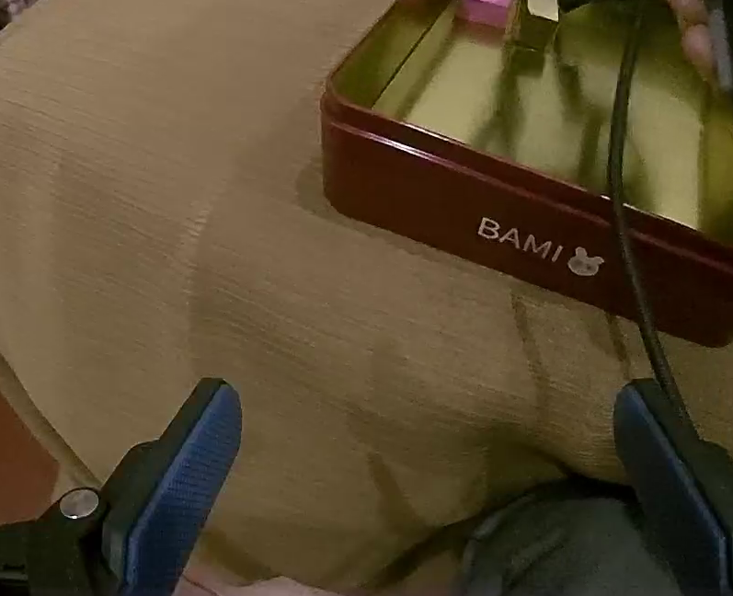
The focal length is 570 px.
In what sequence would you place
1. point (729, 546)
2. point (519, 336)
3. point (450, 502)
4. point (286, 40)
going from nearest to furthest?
point (729, 546), point (519, 336), point (450, 502), point (286, 40)

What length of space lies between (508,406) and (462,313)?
0.04 m

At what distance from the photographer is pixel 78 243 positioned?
0.26 m

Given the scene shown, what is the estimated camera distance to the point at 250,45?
0.935ft

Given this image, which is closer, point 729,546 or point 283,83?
point 729,546

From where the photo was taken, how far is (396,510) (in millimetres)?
256

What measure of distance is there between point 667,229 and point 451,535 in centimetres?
19.1

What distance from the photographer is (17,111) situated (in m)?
0.26

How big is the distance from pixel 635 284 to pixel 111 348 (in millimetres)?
245

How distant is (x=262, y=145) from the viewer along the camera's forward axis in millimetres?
246

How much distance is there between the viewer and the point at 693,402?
185 millimetres

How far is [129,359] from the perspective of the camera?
0.883 ft

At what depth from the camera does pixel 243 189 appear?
0.23 meters

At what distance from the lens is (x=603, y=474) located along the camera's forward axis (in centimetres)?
19.5

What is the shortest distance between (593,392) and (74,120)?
27.4 centimetres

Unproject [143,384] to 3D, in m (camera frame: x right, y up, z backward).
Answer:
(-0.114, -0.046, -0.273)

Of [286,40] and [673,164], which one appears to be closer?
[673,164]

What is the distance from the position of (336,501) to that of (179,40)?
10.30 inches

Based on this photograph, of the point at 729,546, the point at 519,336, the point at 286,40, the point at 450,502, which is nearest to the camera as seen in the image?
the point at 729,546

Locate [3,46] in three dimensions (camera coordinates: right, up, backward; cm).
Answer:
(-24.8, 15.6, -29.3)

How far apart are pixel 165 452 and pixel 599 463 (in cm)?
16.0

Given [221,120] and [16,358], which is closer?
[221,120]

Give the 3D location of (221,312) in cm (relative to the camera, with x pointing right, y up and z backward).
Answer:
(-6.0, -0.7, -22.7)
